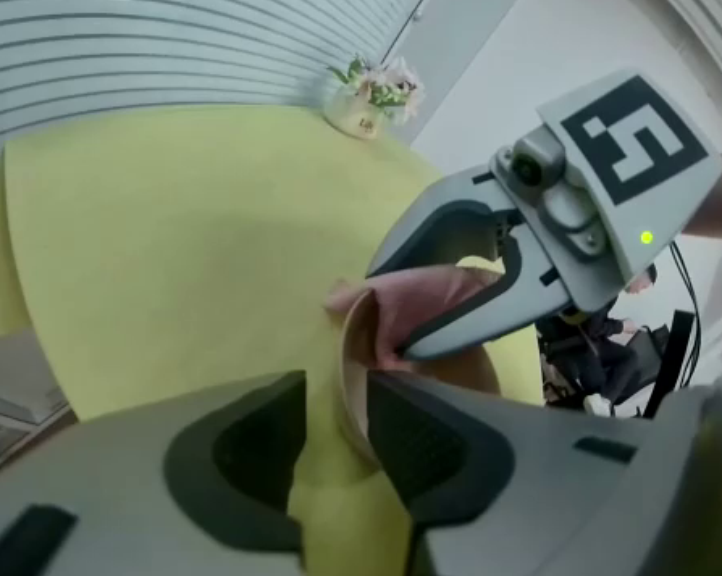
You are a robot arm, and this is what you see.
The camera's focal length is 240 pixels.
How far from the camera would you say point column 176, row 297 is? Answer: Roughly 124 millimetres.
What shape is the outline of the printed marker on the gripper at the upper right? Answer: Square
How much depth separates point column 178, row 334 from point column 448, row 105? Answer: Close to 1157 millimetres.
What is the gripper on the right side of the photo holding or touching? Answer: A pink cloth
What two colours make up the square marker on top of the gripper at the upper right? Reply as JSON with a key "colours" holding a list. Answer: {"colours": ["black", "white"]}
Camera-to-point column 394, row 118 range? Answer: Maybe 403 millimetres.
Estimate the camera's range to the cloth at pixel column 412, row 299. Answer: Maybe 150 millimetres.
